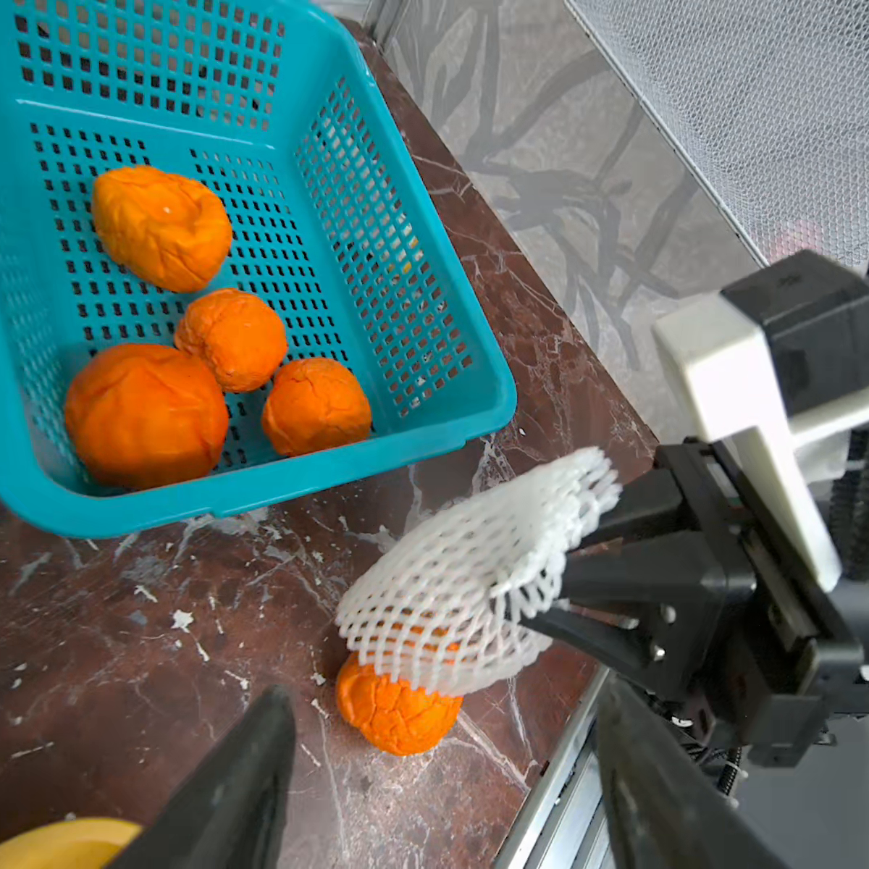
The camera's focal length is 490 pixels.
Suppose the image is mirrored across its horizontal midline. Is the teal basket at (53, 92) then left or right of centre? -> left
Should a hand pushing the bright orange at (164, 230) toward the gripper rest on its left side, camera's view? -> yes
